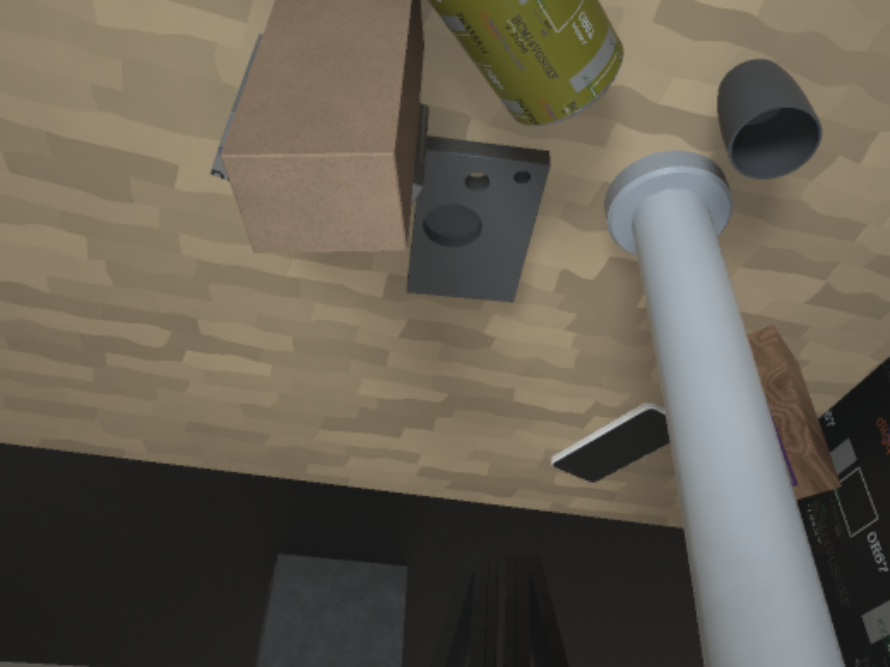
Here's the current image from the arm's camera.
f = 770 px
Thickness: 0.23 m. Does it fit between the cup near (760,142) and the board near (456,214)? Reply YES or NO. NO
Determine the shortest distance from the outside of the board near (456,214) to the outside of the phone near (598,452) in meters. 0.22 m
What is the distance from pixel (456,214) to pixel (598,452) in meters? 0.36 m
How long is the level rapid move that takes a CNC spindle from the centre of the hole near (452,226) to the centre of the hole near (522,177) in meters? 0.07 m
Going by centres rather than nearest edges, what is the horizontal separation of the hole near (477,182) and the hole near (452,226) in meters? 0.04 m
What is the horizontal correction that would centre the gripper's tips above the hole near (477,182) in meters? 0.22 m
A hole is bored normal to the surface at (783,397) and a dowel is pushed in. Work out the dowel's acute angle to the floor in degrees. 0 degrees
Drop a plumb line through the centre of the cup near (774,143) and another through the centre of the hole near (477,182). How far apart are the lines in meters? 0.19 m
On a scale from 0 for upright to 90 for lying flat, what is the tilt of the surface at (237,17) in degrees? 90 degrees
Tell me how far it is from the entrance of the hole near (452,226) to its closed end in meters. 0.01 m
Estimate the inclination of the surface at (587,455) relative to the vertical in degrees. 89 degrees
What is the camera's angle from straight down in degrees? 51 degrees
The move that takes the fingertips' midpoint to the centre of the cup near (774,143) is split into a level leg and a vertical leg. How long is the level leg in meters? 0.23 m
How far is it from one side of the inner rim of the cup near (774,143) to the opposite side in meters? 0.05 m
